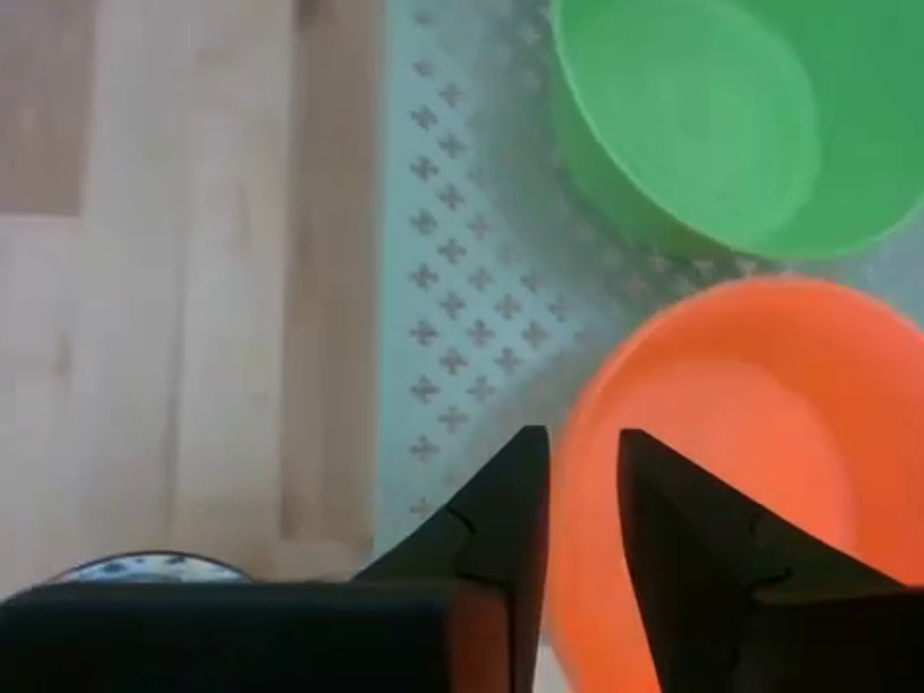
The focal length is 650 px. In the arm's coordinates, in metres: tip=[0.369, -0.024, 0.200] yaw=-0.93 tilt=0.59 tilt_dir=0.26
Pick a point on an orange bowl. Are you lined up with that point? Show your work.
Orange bowl: at (777, 377)
Going straight down, the gripper lands at: (437, 463)
Gap right in the image ≈ 0.071 m
Gap up in the image ≈ 0.023 m
Image right, in the arm's axes = (cos(yaw), sin(yaw)) = (cos(-0.93), sin(-0.93)) = (0.598, -0.802)
Image up, in the arm's axes = (-sin(yaw), cos(yaw)) = (0.802, 0.598)
Move = gap right × image right + gap up × image up = 0.071 × (0.598, -0.802) + 0.023 × (0.802, 0.598) = (0.061, -0.043) m
Goal = tip + move = (0.369, -0.024) + (0.061, -0.043) = (0.430, -0.067) m
Length of the move = √(0.061² + (-0.043)²) = 0.075 m
Lined up (within 0.02 m)? 0.075 ≥ 0.02, so no
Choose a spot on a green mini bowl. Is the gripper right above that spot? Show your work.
Green mini bowl: at (753, 99)
Going straight down, the gripper lands at: (437, 463)
Gap right in the image ≈ 0.078 m
Gap up in the image ≈ 0.114 m
Image right, in the arm's axes = (cos(yaw), sin(yaw)) = (cos(-0.93), sin(-0.93)) = (0.598, -0.802)
Image up, in the arm's axes = (-sin(yaw), cos(yaw)) = (0.802, 0.598)
Move = gap right × image right + gap up × image up = 0.078 × (0.598, -0.802) + 0.114 × (0.802, 0.598) = (0.138, 0.006) m
Goal = tip + move = (0.369, -0.024) + (0.138, 0.006) = (0.507, -0.018) m
Length of the move = √(0.138² + 0.006²) = 0.138 m
Lined up (within 0.02 m)? 0.138 ≥ 0.02, so no
